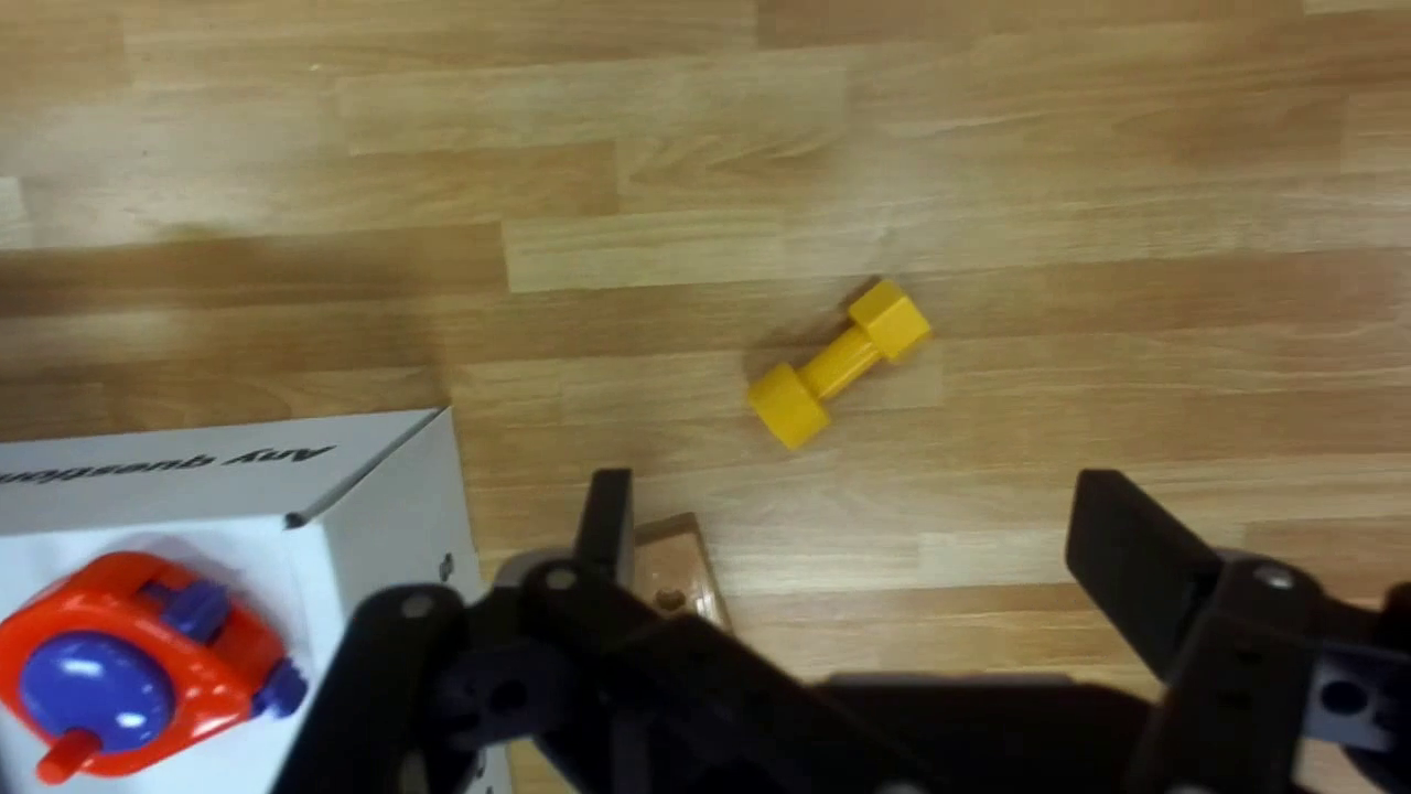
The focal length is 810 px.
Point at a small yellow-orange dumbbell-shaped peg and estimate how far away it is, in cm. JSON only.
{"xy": [844, 362], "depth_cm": 29.8}
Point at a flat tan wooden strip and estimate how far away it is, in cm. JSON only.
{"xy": [670, 568], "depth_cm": 33.9}
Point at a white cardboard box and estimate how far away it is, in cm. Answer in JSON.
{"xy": [407, 518], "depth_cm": 27.5}
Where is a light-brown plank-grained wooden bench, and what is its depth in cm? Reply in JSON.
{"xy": [1046, 167], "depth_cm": 30.0}
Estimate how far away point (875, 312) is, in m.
0.292
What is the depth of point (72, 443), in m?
0.324
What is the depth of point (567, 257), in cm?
31.3
